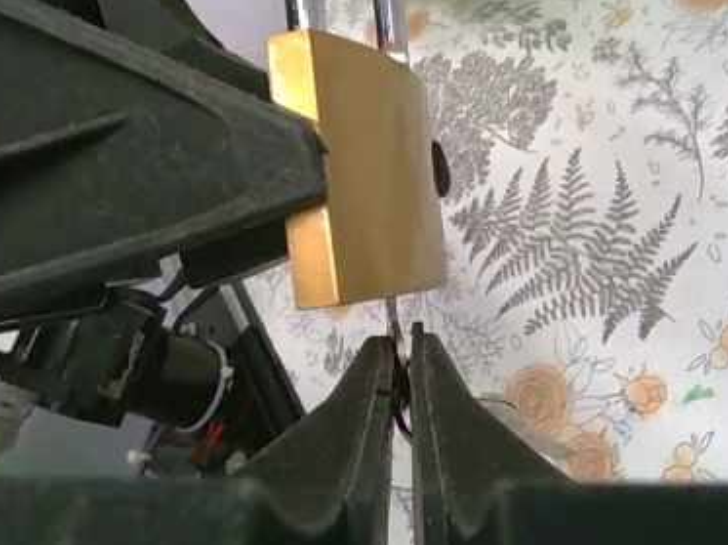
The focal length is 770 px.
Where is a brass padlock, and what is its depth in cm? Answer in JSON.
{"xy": [364, 245], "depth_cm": 13.0}
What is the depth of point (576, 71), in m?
0.44
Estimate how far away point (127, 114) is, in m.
0.12
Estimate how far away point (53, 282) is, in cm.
12.5
